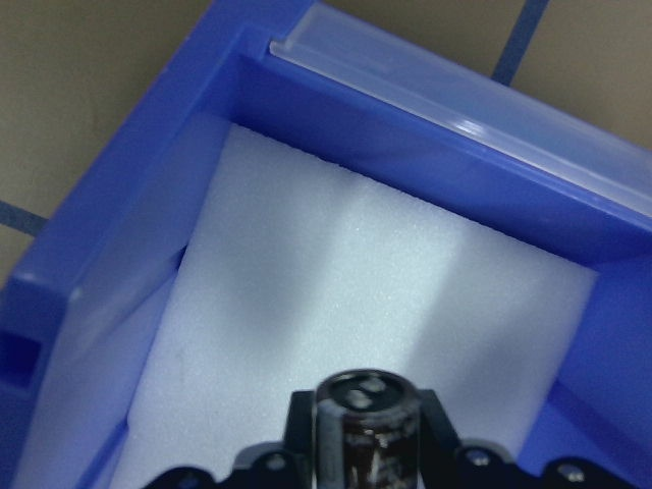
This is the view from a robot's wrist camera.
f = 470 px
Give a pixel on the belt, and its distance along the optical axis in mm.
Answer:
I can't find the belt in this picture.
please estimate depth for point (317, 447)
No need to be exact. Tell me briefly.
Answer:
126 mm.
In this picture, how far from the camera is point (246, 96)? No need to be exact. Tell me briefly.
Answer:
Around 183 mm.
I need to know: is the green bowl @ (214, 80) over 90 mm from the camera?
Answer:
I don't see the green bowl anywhere in the frame.
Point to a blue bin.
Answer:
(154, 204)
